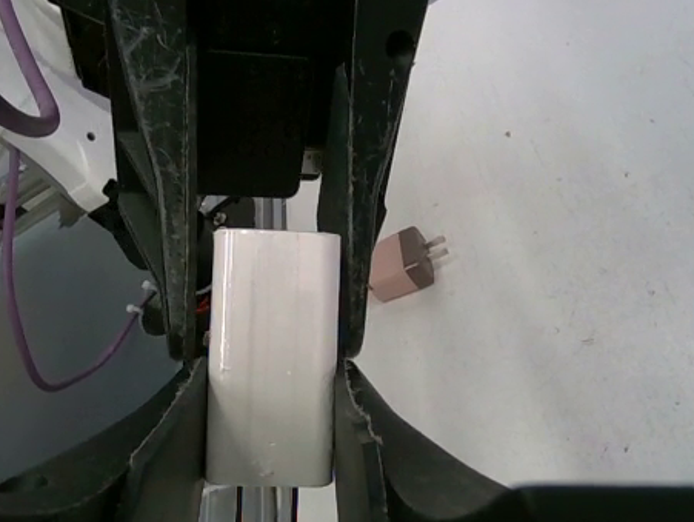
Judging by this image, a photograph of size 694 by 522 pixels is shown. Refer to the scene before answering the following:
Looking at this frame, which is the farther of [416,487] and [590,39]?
[590,39]

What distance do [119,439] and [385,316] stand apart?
1.191ft

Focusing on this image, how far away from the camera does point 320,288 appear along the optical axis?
0.132 metres

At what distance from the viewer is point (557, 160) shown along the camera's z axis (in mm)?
454

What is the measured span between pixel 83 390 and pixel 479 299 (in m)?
0.406

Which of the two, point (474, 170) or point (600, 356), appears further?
point (474, 170)

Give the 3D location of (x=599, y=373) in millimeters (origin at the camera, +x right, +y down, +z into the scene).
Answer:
(141, 64, 345)

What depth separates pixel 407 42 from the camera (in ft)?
0.538

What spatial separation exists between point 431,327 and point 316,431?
0.300m

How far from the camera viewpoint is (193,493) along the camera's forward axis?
4.56 inches

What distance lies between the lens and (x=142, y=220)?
18.7 cm

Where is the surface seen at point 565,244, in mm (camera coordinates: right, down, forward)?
(142, -10, 408)

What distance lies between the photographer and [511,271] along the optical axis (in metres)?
0.416

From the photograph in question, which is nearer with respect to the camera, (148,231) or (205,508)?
(148,231)

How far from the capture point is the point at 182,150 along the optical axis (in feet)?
0.481

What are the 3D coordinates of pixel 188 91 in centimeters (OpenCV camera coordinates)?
(-3.9, -4.2, 15.0)

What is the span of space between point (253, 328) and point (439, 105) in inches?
18.65

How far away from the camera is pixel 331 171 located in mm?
181

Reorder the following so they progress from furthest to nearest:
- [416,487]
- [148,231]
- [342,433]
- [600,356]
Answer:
[600,356] > [148,231] > [342,433] > [416,487]

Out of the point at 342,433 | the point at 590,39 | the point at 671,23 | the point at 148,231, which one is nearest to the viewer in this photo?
the point at 342,433

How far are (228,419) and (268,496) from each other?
30.8cm

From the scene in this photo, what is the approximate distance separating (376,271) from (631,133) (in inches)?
7.85

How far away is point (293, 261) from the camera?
0.131 meters
